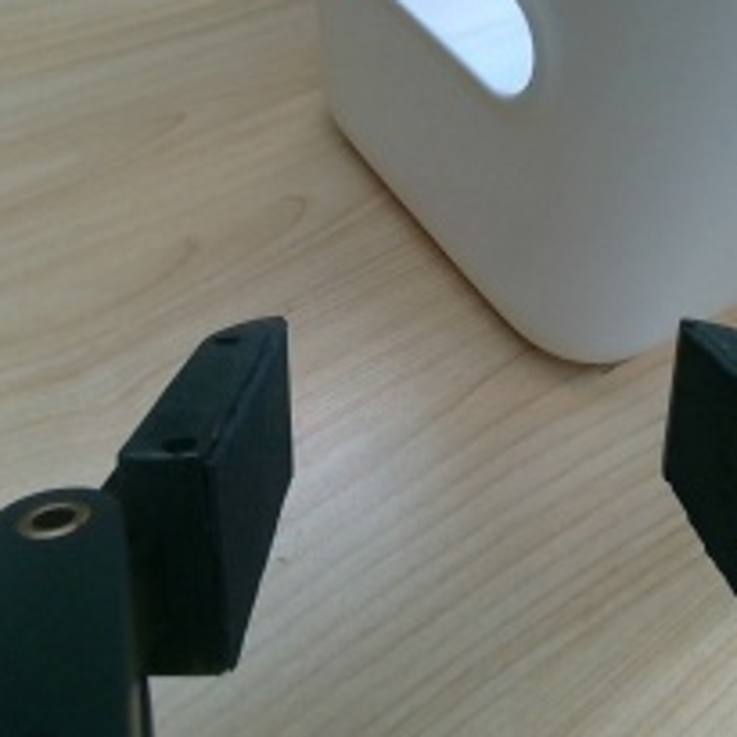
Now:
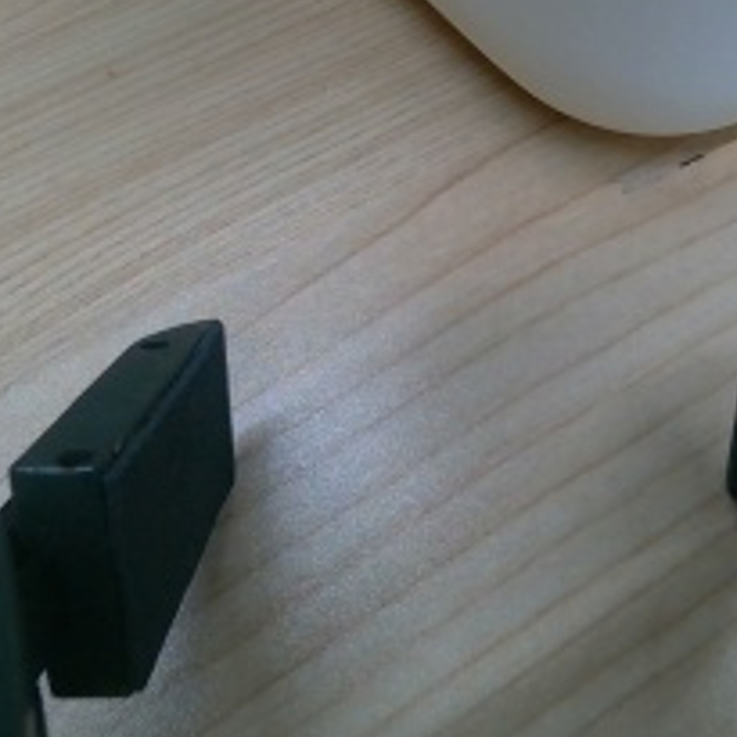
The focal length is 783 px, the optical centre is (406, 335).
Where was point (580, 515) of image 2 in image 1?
[551, 559]
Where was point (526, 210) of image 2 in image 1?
[521, 398]
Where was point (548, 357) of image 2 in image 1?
[534, 479]
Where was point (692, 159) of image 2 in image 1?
[608, 370]
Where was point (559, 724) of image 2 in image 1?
[543, 654]
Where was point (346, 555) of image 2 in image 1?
[441, 577]
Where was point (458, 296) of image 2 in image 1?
[488, 446]
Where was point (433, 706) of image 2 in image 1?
[486, 646]
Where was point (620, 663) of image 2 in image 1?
[570, 628]
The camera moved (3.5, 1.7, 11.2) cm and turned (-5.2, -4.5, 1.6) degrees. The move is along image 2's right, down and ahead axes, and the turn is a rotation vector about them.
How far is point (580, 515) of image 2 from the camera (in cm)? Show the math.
Match in image 1: (551, 559)
Lens distortion: small
Without the rotation = (551, 559) rotated by (5.2, 4.5, -1.6) degrees = (617, 482)
Disparity in x = 617 - 580 = 37 px
Pixels from centre = 617 - 406 = 211 px
Depth = (focal length * move right - pixels from centre * move ahead) / disparity = (783 * 3.5 - 211 * 11.2) / 37 = (2740.5 - 2363.2) / 37 = 377.3 / 37 = 10.2 cm
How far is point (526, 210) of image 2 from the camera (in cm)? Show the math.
Match in image 1: (521, 398)
Lens distortion: small
Without the rotation = (521, 398) rotated by (5.2, 4.5, -1.6) degrees = (585, 323)
Disparity in y = 323 - 210 = 113 px
Pixels from centre = 323 - 335 = -12 px
Depth = (focal length * move down - pixels from centre * move ahead) / disparity = (783 * 1.7 - (-12) * 11.2) / 113 = (1331.1 - (-134.4)) / 113 = 1465.5 / 113 = 13.0 cm
